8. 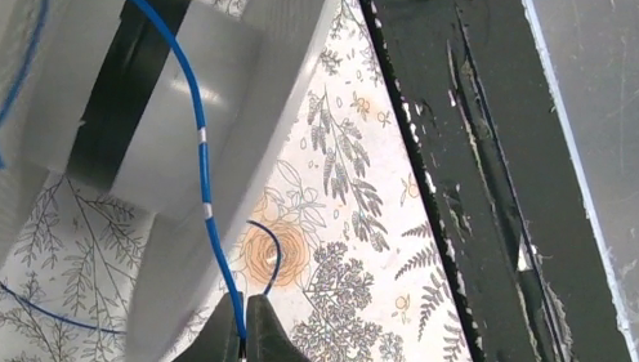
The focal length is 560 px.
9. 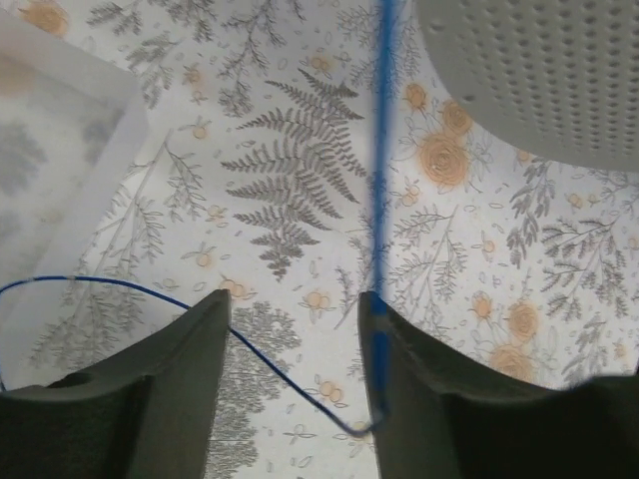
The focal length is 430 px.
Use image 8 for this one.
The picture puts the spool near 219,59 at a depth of 18.8 cm.
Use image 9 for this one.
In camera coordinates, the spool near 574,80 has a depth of 11.5 cm.
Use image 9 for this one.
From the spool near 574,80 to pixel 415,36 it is 27.4 cm.
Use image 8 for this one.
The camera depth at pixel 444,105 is 39.1 cm.
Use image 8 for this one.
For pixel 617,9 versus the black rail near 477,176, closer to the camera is the black rail near 477,176.
